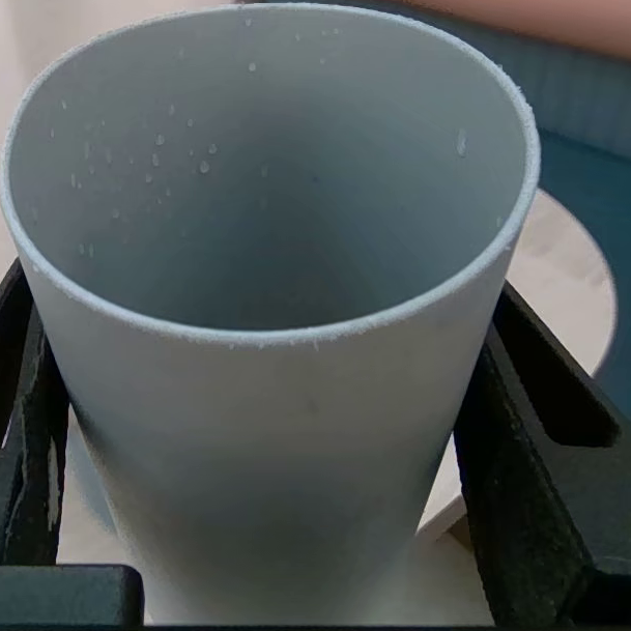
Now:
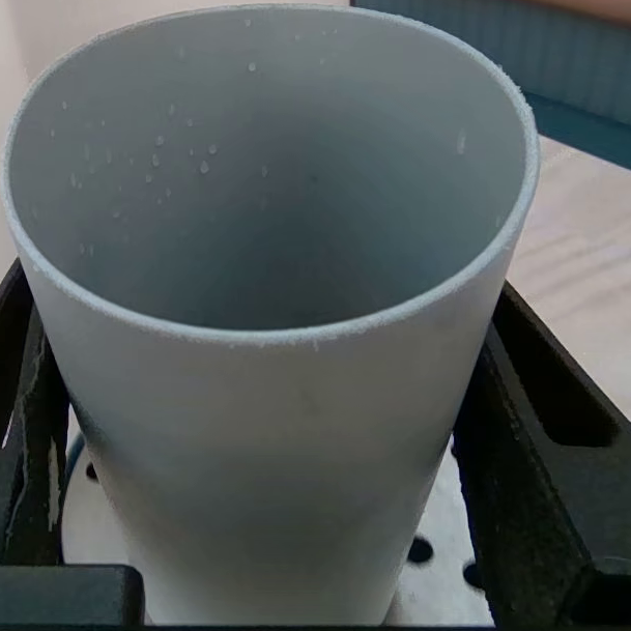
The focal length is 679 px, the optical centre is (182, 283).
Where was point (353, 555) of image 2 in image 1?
on the gripper
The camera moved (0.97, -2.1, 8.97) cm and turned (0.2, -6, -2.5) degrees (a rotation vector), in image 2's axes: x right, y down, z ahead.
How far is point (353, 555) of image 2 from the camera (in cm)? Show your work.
In image 1: it moves with the camera, so can't triangulate
Depth ≈ 9.8 cm
